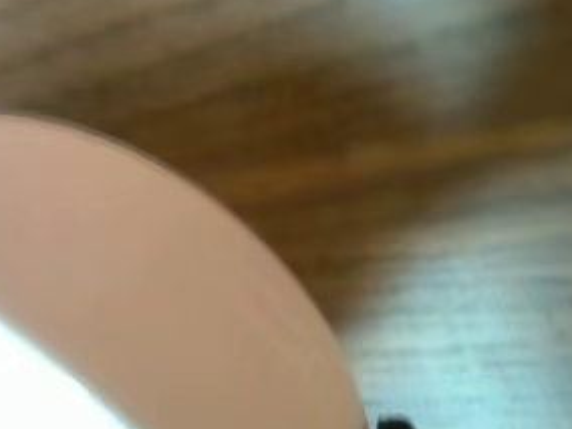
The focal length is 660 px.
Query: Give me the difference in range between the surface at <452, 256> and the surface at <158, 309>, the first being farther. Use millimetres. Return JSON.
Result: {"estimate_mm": 49}
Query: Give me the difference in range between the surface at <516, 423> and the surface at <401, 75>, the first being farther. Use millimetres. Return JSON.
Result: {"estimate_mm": 21}
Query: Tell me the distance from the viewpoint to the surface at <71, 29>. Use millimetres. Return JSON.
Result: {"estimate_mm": 119}
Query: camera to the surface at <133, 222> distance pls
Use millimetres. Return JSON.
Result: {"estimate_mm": 74}
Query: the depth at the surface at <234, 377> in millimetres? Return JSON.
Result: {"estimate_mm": 67}
